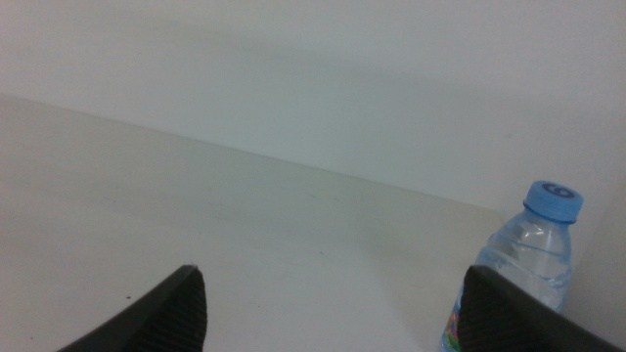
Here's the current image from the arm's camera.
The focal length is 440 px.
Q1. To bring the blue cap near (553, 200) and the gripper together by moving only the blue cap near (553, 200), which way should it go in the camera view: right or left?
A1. left

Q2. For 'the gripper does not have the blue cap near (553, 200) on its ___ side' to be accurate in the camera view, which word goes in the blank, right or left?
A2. left

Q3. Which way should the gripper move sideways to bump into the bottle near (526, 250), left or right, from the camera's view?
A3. right

